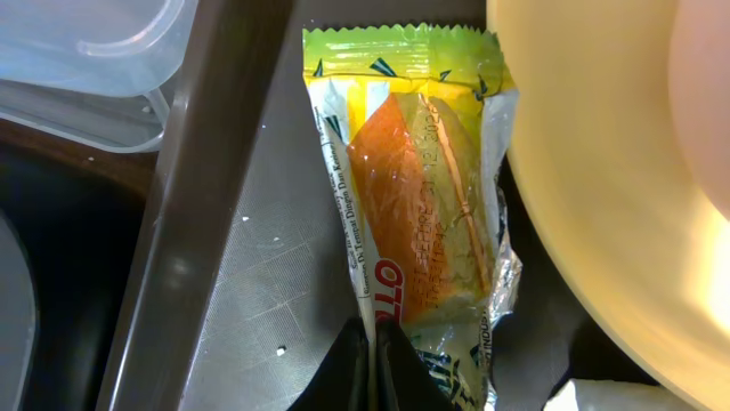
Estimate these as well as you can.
At what distance from the camera does the snack wrapper @ (416, 217) appear? Measure in centimeters. Answer in JSON.
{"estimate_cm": 8.0}
Is point (480, 73) in excess of 4.9 cm from the lens? Answer in JSON.
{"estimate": true}
Is point (201, 241) in excess of 4.1 cm from the lens? Answer in JSON.
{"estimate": true}
Looking at this photo, what's the depth of point (473, 297)? Measure in centimeters. Answer in JSON.
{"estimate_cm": 8.3}
Is point (159, 293) at less than 7 cm from the camera? Answer in JSON.
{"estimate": false}
From the camera, how far is point (507, 207)? Measure in centimeters. Answer in JSON.
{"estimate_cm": 8.6}
